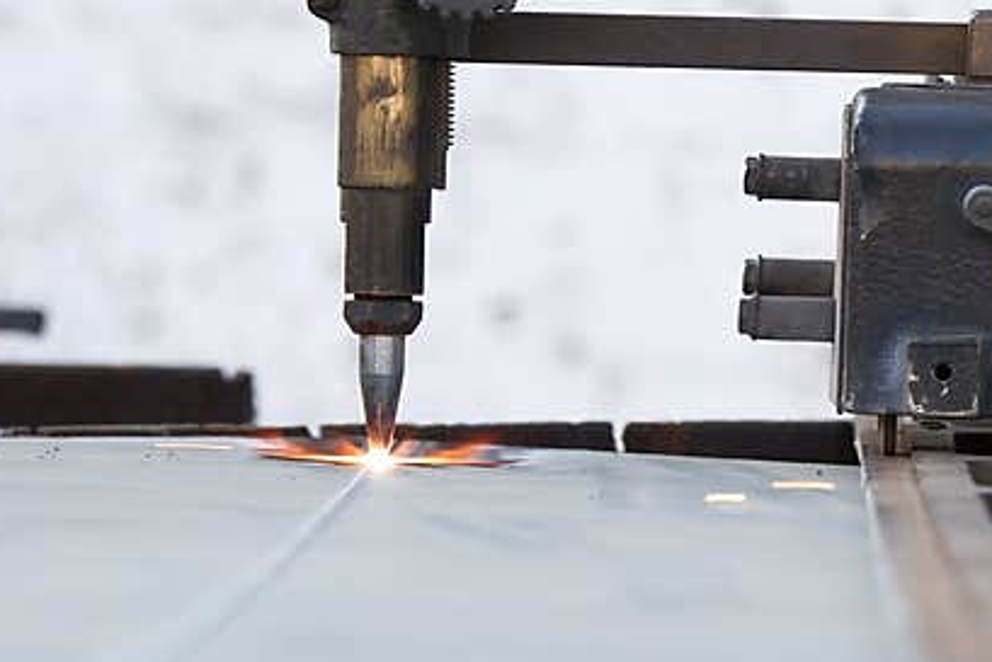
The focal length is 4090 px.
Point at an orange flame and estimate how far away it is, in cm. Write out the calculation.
Location: (384, 461)
Opposite edges: (258, 449), (512, 461)
Apparent size = √((512 - 258)² + (461 - 449)²) = 254 px
Physical size ≈ 10.1 cm
Distance from the camera = focal length × physical size / apparent size = 4090 × 10.1 / 254 = 162.6 cm
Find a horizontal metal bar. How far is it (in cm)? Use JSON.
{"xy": [951, 52], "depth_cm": 158.2}
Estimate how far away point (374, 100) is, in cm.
152.8
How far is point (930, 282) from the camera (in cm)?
147.7
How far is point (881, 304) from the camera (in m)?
1.477
